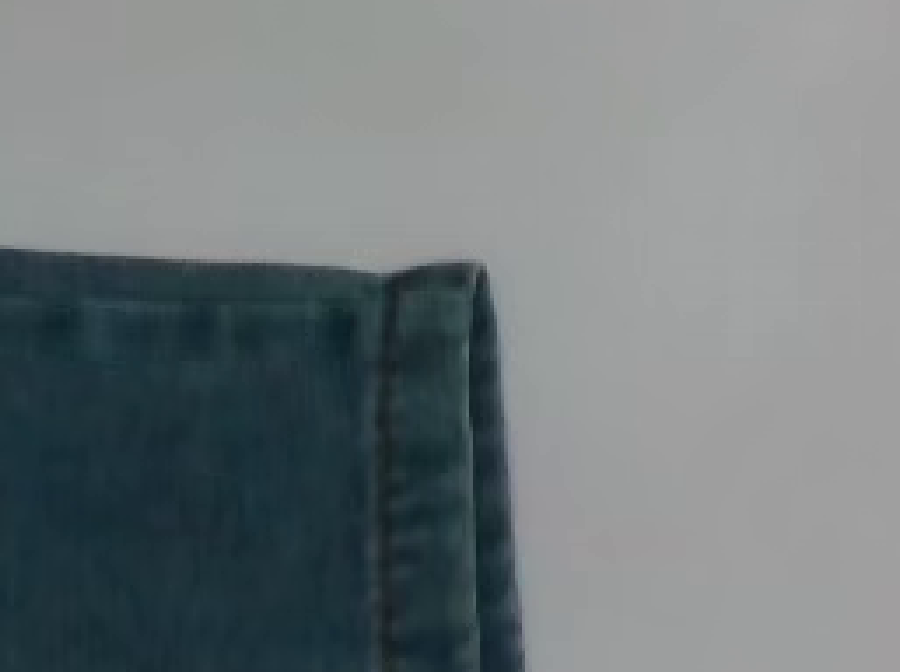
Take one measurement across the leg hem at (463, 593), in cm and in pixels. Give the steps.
Real span ≈ 2.3 cm
Edges: (376, 593), (513, 593)
Apparent span = 513 - 376 = 137 px
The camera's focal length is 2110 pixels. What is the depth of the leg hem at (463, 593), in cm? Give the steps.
Distance from the camera = focal length * real span / apparent span = 2110 * 2.3 / 137 = 35.4 cm
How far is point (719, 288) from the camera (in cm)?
40.7
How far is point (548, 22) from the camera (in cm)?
46.2
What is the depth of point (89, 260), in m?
0.43
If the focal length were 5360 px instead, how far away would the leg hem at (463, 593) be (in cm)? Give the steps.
Distance from the camera = focal length * real span / apparent span = 5360 * 2.3 / 137 = 90.0 cm
